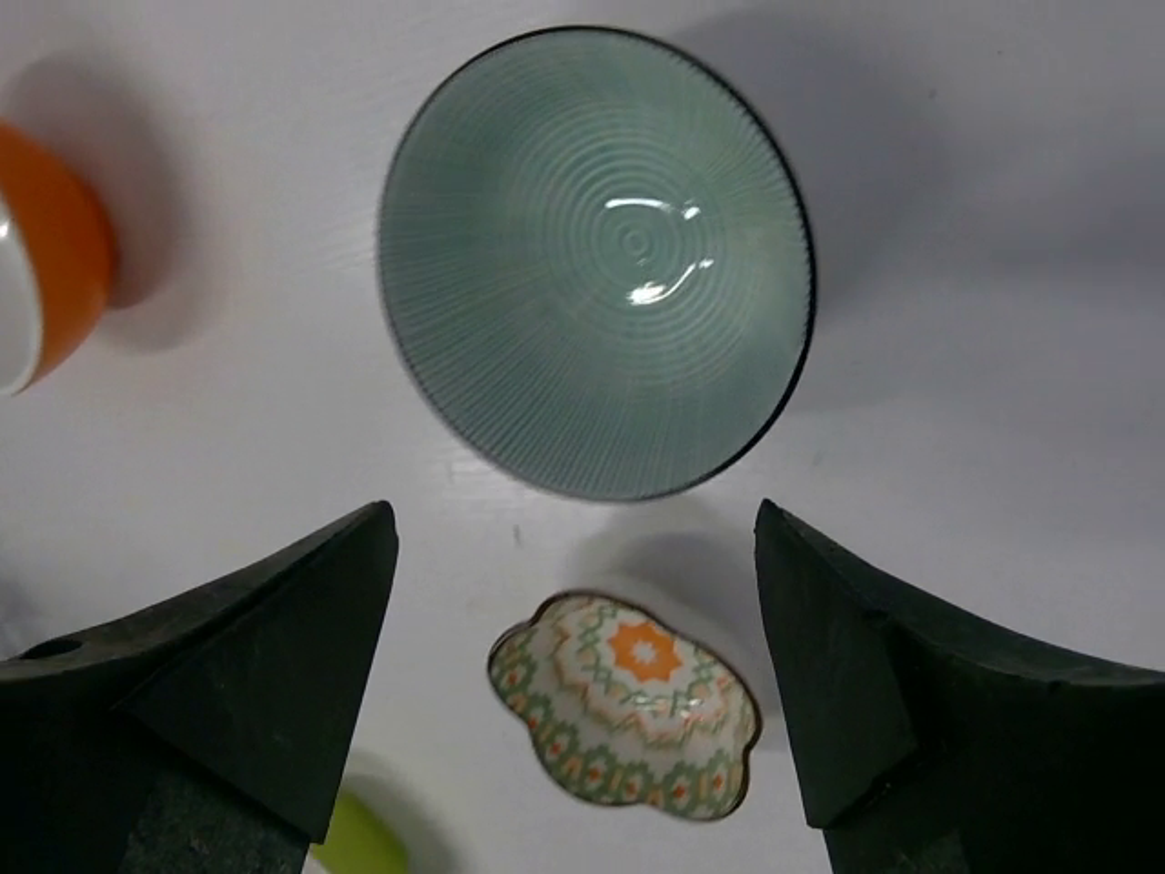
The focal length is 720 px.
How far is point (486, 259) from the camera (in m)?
0.205
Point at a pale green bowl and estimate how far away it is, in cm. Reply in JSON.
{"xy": [596, 246], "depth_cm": 21.6}
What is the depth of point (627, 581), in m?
0.272
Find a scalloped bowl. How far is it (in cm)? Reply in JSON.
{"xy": [638, 718], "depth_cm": 27.4}
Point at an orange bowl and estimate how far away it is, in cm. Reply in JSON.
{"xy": [55, 226], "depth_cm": 26.6}
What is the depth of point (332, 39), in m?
0.231
